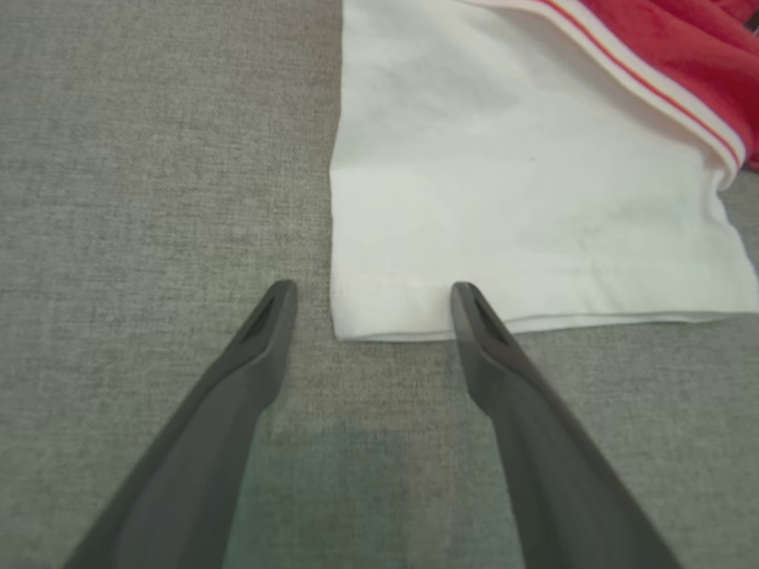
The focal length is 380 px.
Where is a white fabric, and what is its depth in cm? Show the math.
Location: (522, 186)
Opposite edges: (331, 170), (731, 170)
Apparent size = 731 − 331 = 400 px
Physical size ≈ 12.7 cm
Distance = focal length × physical size ÷ apparent size = 380 × 12.7 ÷ 400 = 12.1 cm
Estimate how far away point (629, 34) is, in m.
0.121
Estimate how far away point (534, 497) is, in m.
0.061
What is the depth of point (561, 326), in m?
0.110
